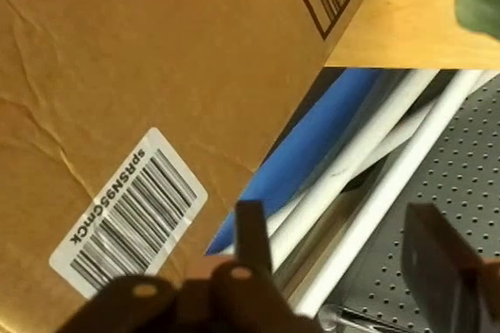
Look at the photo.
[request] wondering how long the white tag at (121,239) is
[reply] roughly 0.075 metres
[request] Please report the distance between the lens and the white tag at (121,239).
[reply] roughly 0.279 metres
